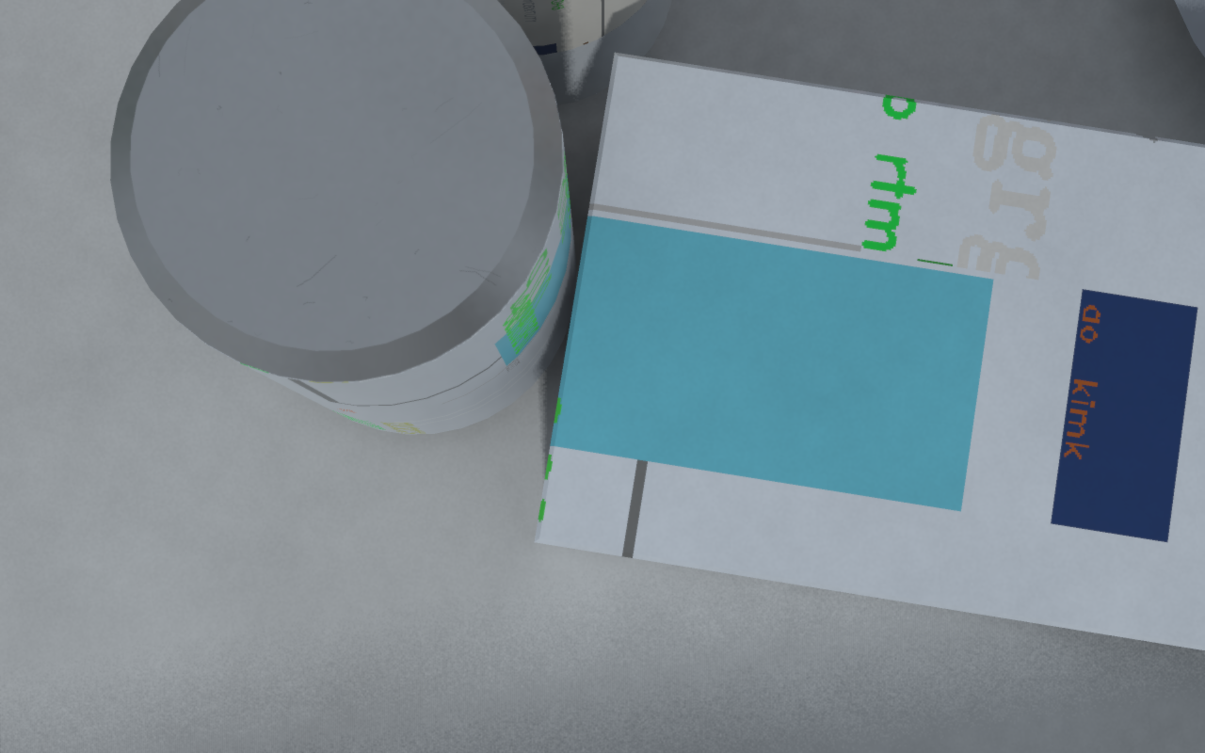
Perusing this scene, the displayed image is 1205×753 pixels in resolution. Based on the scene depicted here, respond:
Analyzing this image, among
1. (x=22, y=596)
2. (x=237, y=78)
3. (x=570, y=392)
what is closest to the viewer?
(x=237, y=78)

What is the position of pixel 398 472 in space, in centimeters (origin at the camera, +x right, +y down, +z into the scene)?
(-4.3, 2.0, 37.1)

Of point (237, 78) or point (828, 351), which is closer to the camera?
point (237, 78)

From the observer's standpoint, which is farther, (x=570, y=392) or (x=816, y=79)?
(x=816, y=79)

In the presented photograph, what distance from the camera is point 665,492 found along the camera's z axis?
1.005 feet

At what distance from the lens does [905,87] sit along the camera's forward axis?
1.241 feet

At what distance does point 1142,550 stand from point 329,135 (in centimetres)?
15.6

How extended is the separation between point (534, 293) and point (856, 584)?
7.9cm

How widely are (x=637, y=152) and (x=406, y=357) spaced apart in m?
0.078

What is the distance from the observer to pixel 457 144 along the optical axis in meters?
0.253

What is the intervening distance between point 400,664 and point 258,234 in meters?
0.140

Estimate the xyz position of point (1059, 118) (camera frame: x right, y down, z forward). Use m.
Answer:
(0.098, -0.055, 0.378)

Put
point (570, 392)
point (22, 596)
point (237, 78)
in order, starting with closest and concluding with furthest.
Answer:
point (237, 78) → point (570, 392) → point (22, 596)

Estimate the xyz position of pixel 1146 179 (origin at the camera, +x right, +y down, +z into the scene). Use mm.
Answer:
(96, -35, 312)

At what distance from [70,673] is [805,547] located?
0.528 ft

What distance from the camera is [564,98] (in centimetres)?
37.3

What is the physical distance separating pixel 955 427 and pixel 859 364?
2.0cm

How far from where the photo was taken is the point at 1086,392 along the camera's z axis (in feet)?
1.010

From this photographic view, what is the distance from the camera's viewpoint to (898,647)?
36.7 cm

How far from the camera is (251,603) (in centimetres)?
36.8

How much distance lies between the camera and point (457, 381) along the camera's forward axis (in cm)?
28.9

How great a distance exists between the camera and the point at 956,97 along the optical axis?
37.8 cm
